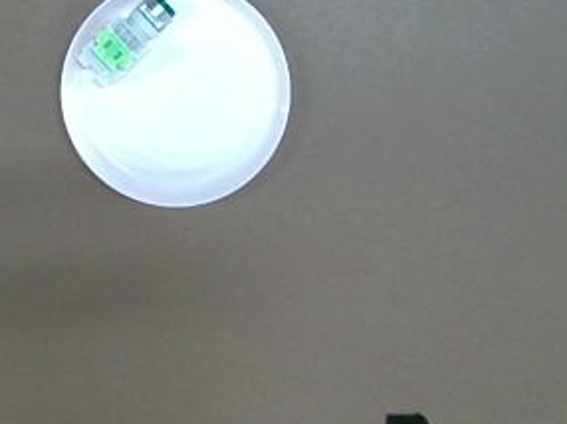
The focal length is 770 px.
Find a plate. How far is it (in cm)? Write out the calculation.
Position in the image: (191, 123)
Edge pixels: (74, 142), (277, 41)
Size in the image = sqrt((277 - 74)^2 + (142 - 41)^2) = 227 px
True size: about 18.3 cm
Depth = focal length * true size / size in the image = 770 * 18.3 / 227 = 62.1 cm
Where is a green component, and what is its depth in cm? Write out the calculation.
Position in the image: (115, 54)
Edge pixels: (97, 35), (130, 69)
Size in the image = sqrt((130 - 97)^2 + (69 - 35)^2) = 47 px
True size: about 3.7 cm
Depth = focal length * true size / size in the image = 770 * 3.7 / 47 = 60.6 cm
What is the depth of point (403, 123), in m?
0.636
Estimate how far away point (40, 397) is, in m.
0.659
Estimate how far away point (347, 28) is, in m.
0.628
